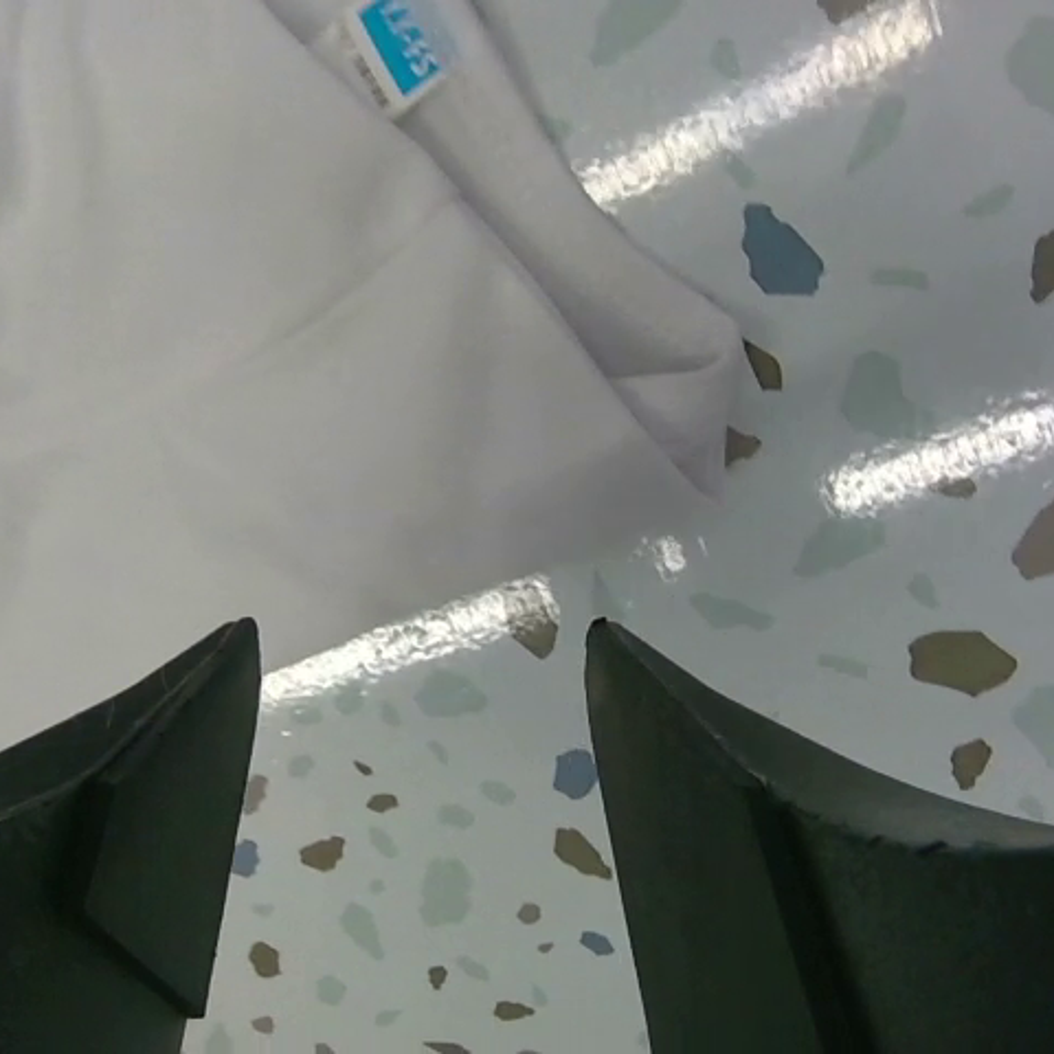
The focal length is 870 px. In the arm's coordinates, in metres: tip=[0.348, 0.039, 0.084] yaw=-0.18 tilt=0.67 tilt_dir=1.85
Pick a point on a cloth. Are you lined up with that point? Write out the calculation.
Cloth: at (119, 345)
Where the gripper would land if lowered vertically: (520, 535)
Error right in the picture ≈ -0.111 m
Error up in the picture ≈ 0.045 m
Picture right, in the arm's axes = (cos(yaw), sin(yaw)) = (cos(-0.18), sin(-0.18)) = (0.984, -0.179)
Picture up, in the arm's axes = (-sin(yaw), cos(yaw)) = (0.179, 0.984)
Move = error right × picture right + error up × picture up = -0.111 × (0.984, -0.179) + 0.045 × (0.179, 0.984) = (-0.101, 0.064) m
New position = tip + move = (0.348, 0.039) + (-0.101, 0.064) = (0.247, 0.103) m
Distance to move = √((-0.101)² + 0.064²) = 0.120 m
Lined up (within 0.02 m)? 0.120 ≥ 0.02, so no
